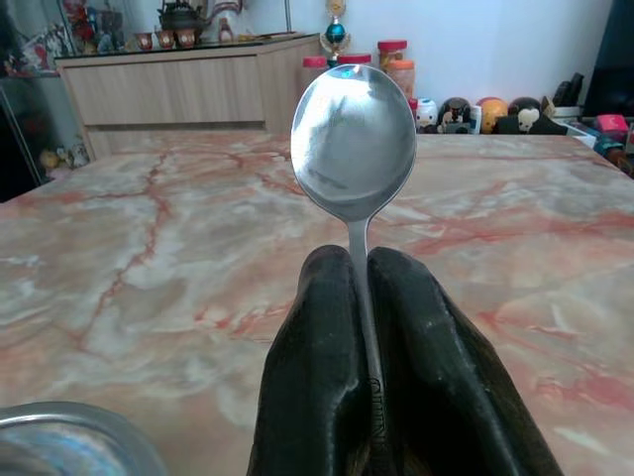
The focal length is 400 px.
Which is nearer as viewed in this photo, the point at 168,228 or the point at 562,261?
the point at 562,261

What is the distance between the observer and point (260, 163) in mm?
671

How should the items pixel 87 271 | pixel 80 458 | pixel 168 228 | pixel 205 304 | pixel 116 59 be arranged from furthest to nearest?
1. pixel 116 59
2. pixel 168 228
3. pixel 87 271
4. pixel 205 304
5. pixel 80 458

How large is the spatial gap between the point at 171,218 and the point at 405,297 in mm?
461

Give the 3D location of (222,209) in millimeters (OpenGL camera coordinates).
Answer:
(-119, 34, -505)

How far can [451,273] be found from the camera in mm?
352

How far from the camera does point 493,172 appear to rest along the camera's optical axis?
569 mm

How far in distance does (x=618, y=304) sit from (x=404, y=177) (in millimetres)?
279

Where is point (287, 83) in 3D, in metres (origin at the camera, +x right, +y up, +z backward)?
(-0.077, 0.404, -1.063)

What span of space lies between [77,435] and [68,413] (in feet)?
0.061

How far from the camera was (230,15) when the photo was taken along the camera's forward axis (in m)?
1.147

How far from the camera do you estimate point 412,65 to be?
47.55 inches

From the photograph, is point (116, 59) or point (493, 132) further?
point (493, 132)

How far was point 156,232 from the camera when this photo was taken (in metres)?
0.460

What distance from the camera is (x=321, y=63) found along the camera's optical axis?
43.01 inches

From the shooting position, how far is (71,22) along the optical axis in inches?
55.50

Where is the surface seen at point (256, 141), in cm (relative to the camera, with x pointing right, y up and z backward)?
(-11.9, 18.7, -78.8)

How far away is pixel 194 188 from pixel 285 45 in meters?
0.619

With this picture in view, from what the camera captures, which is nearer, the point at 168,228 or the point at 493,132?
the point at 168,228

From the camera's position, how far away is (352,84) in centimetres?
12.6

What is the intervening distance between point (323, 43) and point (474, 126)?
1.876ft

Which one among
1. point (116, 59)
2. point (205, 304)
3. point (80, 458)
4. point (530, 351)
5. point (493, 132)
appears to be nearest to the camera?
point (80, 458)

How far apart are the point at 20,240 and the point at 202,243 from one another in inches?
8.91
